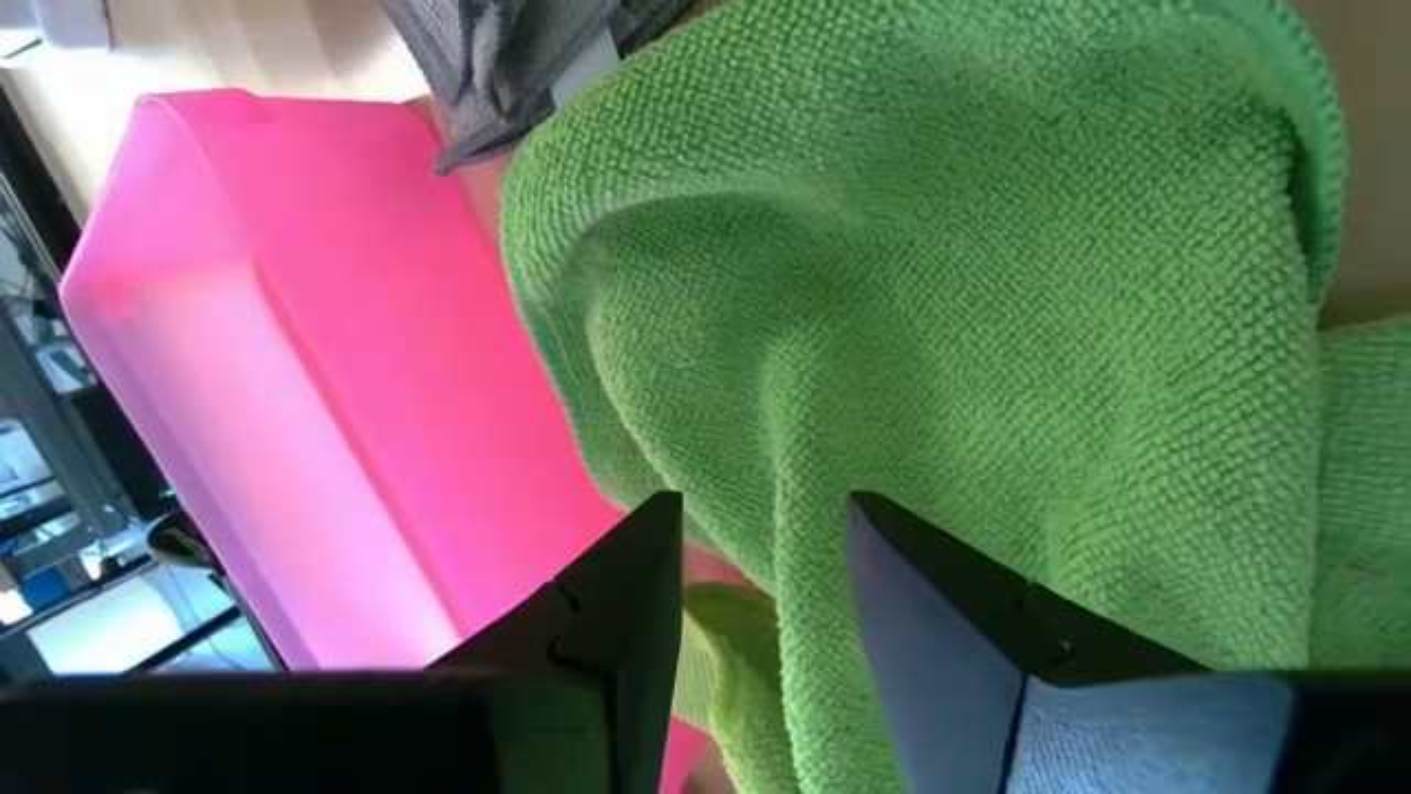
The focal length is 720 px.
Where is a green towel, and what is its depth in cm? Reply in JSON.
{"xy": [922, 232], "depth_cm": 13.6}
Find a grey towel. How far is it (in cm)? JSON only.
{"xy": [492, 47], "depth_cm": 16.3}
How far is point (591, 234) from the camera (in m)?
0.141
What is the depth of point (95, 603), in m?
2.486
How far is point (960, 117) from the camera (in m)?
0.117
